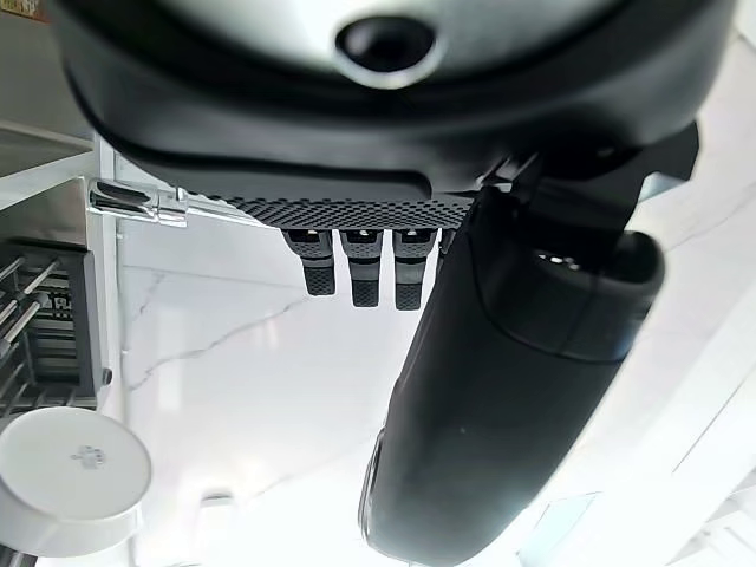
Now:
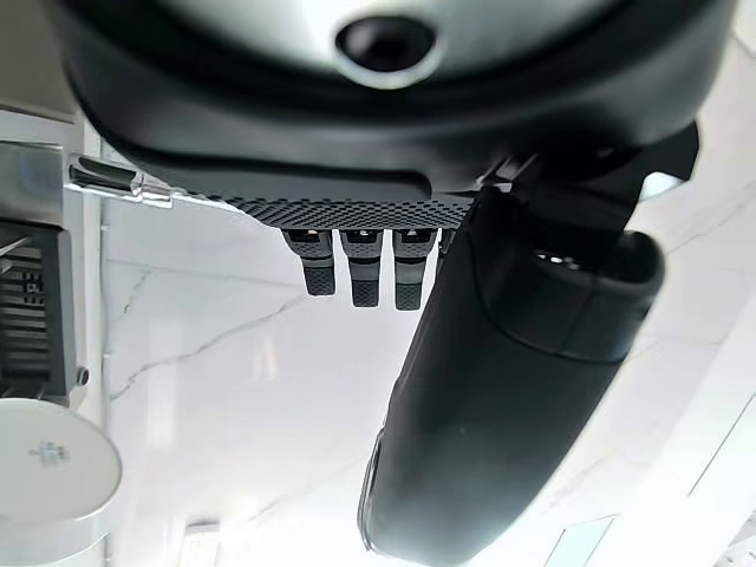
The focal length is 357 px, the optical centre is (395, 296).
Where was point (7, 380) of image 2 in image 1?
[40, 385]
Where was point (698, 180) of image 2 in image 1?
[698, 180]
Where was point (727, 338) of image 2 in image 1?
[715, 332]
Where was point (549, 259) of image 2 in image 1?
on the gripper
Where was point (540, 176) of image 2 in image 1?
on the gripper
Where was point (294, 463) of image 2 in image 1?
[300, 444]
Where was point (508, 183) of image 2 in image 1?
on the gripper
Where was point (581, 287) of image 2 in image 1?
on the gripper
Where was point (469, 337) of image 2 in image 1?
on the gripper
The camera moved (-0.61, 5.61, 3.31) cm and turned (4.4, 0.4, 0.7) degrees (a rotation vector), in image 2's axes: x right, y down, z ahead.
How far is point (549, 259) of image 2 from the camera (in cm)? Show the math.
Match in image 1: it moves with the camera, so can't triangulate
Depth by eye: about 5.6 cm
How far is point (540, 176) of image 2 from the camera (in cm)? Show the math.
Match in image 1: it moves with the camera, so can't triangulate
Depth by eye: about 5.7 cm
